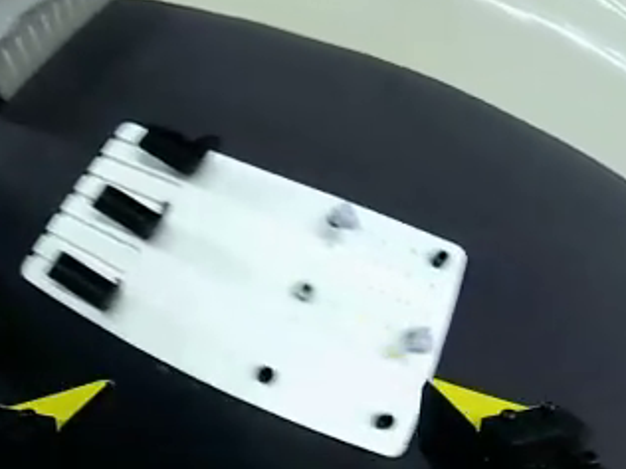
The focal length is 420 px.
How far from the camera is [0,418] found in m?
0.063

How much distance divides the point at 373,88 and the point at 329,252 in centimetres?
18.1

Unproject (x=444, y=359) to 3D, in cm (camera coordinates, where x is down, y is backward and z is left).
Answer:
(8.5, -27.0, -9.2)

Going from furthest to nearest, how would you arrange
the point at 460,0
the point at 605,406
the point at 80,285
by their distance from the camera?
1. the point at 460,0
2. the point at 605,406
3. the point at 80,285

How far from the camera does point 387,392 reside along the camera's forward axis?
0.252 m

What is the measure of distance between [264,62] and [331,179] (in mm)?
151

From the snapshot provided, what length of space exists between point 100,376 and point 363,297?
0.186 meters

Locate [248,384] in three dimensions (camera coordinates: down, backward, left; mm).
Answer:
(94, -247, 39)

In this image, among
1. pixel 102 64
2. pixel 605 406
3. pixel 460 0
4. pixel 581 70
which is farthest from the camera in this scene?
pixel 460 0

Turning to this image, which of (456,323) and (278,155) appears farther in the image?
(278,155)

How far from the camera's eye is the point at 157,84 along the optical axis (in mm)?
362

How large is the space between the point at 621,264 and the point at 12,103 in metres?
0.634

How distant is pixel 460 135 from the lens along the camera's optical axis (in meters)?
0.363

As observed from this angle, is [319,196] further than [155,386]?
Yes

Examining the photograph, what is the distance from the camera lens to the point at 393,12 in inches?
68.11

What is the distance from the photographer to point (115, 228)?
0.284 m

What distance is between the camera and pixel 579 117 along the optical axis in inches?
59.68

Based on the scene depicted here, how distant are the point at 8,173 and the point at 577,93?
6.833 ft

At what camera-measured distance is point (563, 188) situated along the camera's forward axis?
35.1 centimetres

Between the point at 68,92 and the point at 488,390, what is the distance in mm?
457

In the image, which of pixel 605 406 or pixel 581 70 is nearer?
pixel 605 406

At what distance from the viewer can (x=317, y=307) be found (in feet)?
0.897

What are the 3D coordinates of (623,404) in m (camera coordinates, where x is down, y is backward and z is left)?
(0.142, -0.263, -0.268)
